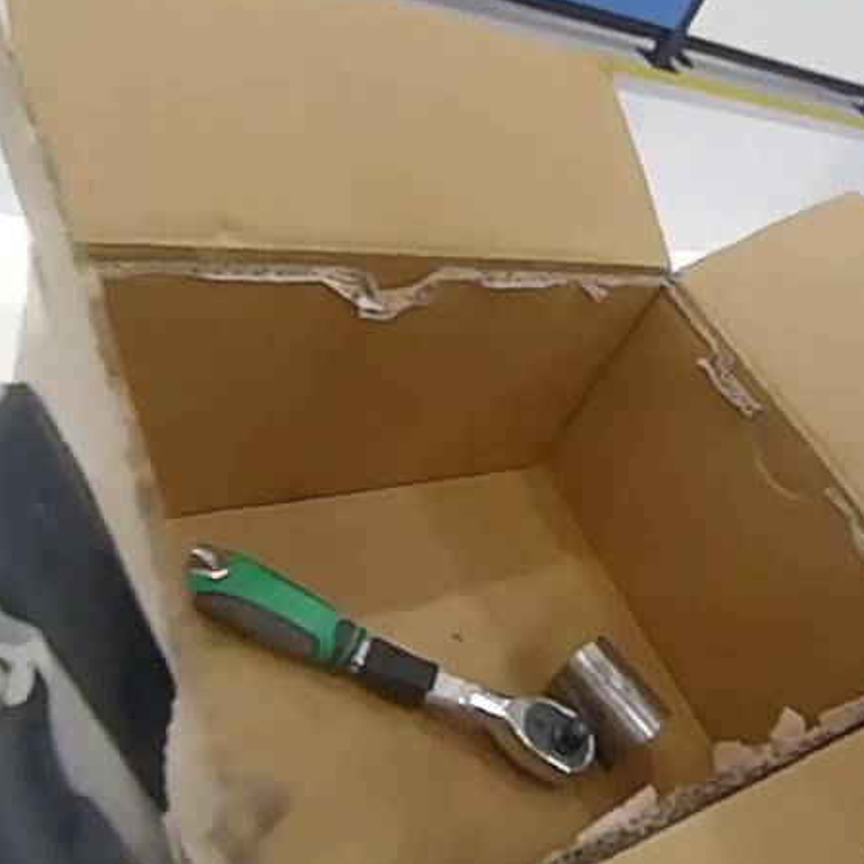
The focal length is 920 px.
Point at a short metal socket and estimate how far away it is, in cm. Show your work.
Pixel: (618, 701)
Edges: (572, 655), (649, 748)
Apparent size = √((649 − 572)² + (748 − 655)²) = 121 px
Physical size ≈ 5.5 cm
Distance = focal length × physical size ÷ apparent size = 920 × 5.5 ÷ 121 = 41.8 cm
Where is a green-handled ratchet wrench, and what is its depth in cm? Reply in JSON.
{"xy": [332, 639], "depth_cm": 39.3}
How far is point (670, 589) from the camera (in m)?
0.49
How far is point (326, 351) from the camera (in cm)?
38.7
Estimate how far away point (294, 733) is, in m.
0.37
